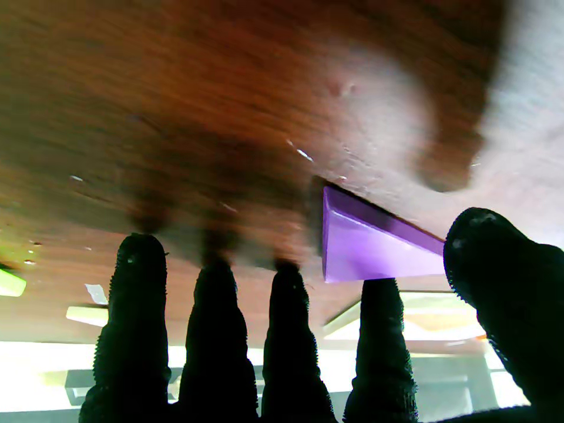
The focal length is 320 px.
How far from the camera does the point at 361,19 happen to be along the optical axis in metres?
0.05

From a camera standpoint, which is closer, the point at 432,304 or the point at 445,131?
the point at 445,131

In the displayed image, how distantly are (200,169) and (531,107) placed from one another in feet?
0.27

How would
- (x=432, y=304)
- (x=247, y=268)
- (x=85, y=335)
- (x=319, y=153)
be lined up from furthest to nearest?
1. (x=85, y=335)
2. (x=432, y=304)
3. (x=247, y=268)
4. (x=319, y=153)

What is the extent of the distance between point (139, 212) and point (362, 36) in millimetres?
92

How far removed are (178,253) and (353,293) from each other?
0.12 m

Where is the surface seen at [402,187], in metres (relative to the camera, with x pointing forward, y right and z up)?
(0.099, 0.038, 0.007)

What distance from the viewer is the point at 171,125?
0.07 meters

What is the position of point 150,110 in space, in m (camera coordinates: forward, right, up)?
(0.071, -0.029, 0.022)

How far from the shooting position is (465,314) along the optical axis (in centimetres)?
22.8

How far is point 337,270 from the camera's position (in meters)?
0.14

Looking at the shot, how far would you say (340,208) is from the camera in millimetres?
97

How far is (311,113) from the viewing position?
0.07 m

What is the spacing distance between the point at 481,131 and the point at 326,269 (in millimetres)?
79

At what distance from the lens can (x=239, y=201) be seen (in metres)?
0.11

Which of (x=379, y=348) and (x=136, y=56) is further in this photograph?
(x=379, y=348)

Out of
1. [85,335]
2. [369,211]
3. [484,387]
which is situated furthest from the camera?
[484,387]

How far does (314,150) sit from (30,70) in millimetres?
61

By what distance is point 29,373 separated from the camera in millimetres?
469

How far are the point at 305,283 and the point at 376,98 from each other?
144 millimetres

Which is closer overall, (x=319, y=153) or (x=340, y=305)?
(x=319, y=153)

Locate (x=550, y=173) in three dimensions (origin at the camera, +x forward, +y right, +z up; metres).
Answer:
(0.092, 0.079, 0.011)

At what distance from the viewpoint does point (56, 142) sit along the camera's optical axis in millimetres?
80
